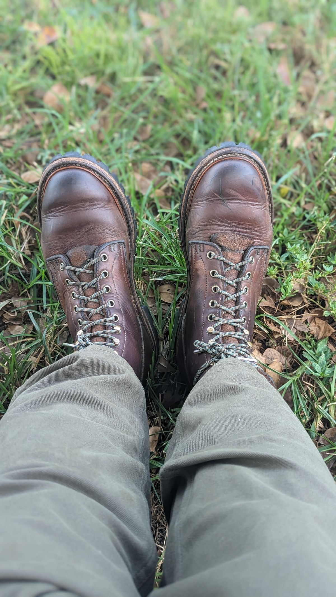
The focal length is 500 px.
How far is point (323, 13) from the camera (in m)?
0.793
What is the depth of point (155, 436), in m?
0.572
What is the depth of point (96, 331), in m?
0.564
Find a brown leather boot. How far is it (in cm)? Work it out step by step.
Position in the image: (223, 255)
Endpoints: (194, 383), (234, 144)
Size in the image = sqrt((234 - 194)^2 + (383 - 144)^2) = 242 px
Actual size ≈ 29.0 cm
Depth = focal length * actual size / size in the image = 500 * 29.0 / 242 = 59.9 cm
